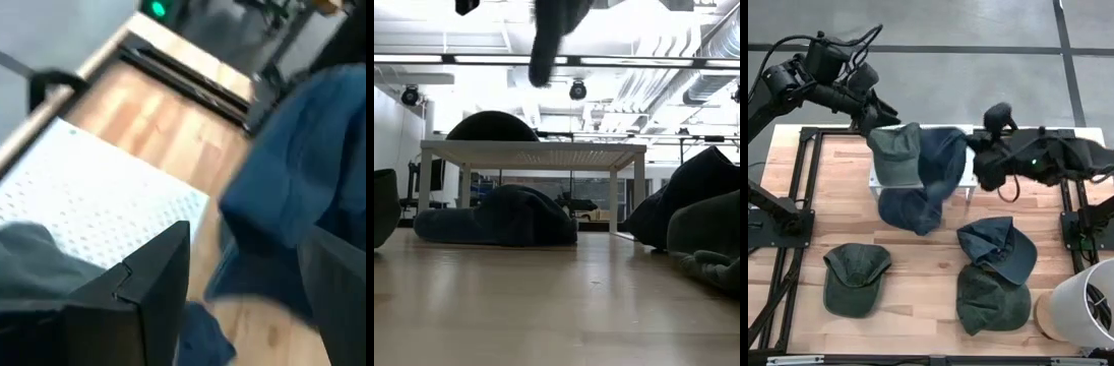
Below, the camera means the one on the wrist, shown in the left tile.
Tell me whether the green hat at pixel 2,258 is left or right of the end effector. left
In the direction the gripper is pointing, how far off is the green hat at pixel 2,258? I'd say 14.2 centimeters.
